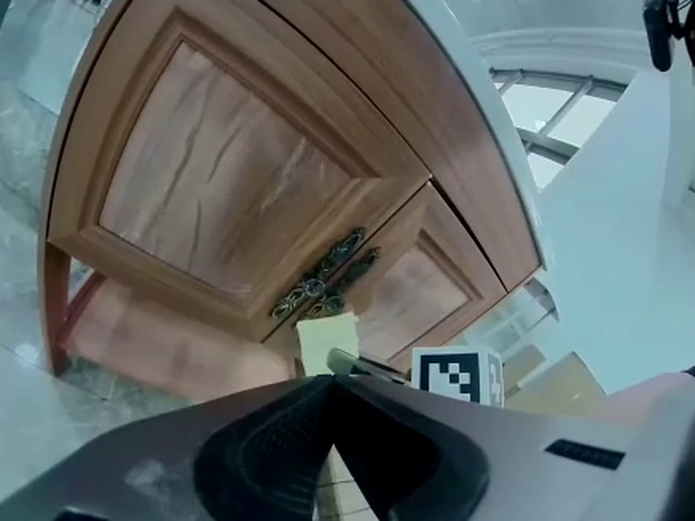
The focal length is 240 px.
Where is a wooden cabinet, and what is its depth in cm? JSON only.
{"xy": [228, 172], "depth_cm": 18.1}
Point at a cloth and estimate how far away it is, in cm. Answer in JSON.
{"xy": [325, 344], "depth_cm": 30.4}
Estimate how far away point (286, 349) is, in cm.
31.8
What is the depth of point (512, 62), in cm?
334.2
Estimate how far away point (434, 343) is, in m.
0.386
